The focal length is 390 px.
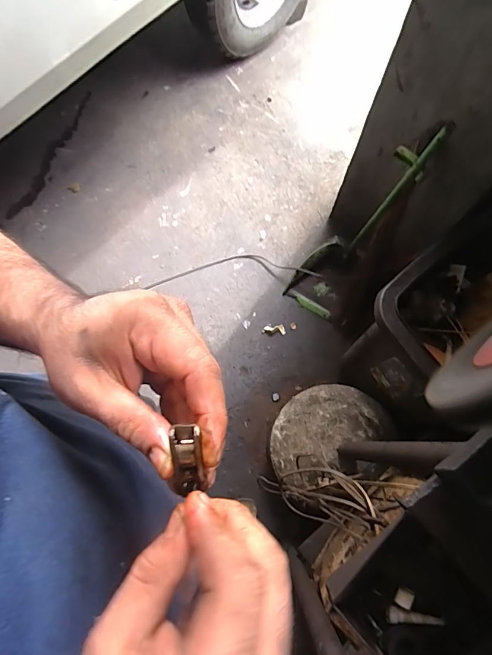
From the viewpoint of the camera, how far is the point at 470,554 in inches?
10.59

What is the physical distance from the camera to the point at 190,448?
0.584 feet

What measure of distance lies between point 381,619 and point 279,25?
2469 mm

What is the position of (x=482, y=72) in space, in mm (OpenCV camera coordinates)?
(461, -482, 832)

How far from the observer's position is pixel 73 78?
1.329 m

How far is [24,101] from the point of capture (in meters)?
1.267

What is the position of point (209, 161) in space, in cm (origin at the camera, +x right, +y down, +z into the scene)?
(-16.2, -71.2, 183.1)

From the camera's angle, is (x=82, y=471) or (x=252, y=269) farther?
(x=252, y=269)

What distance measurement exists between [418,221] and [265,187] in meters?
0.860

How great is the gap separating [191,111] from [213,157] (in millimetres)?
328

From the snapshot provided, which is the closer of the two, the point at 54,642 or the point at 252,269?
the point at 54,642

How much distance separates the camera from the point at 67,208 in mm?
1744

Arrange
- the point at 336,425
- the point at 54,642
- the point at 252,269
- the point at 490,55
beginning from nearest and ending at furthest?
the point at 54,642 → the point at 490,55 → the point at 336,425 → the point at 252,269

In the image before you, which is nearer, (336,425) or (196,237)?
(336,425)

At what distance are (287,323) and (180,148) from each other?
99.4cm

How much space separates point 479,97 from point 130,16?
111.5 centimetres

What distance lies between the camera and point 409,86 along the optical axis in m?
0.993

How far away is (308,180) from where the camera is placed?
1.767 meters

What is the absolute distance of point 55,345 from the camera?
19.9 centimetres

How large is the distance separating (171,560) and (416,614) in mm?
292

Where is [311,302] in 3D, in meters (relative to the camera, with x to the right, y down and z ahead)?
(0.257, -0.079, 1.546)

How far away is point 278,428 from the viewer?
45.87 inches

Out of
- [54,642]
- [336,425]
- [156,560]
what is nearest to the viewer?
[156,560]
